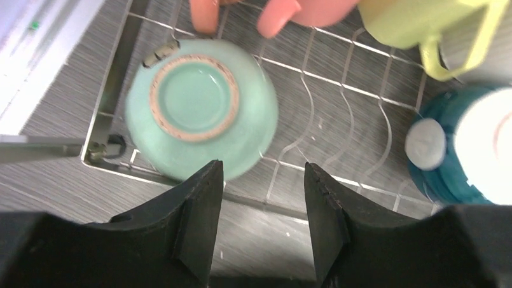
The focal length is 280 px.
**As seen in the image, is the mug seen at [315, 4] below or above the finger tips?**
Above.

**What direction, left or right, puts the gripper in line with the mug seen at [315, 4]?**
Right.

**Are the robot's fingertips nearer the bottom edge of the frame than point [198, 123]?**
Yes.

